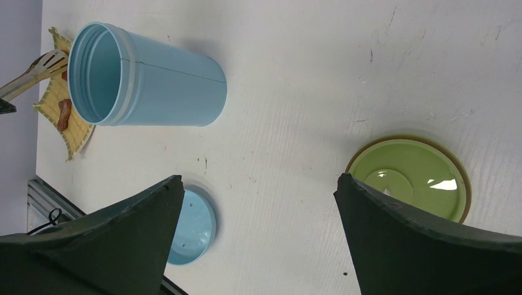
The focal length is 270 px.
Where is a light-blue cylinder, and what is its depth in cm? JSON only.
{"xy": [144, 83], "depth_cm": 26.2}
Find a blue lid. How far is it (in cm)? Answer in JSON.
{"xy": [194, 235], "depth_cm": 41.1}
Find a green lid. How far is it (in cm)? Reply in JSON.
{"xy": [401, 164], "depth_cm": 25.8}
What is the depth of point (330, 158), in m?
0.304
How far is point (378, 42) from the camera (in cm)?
27.0
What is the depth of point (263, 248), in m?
0.360
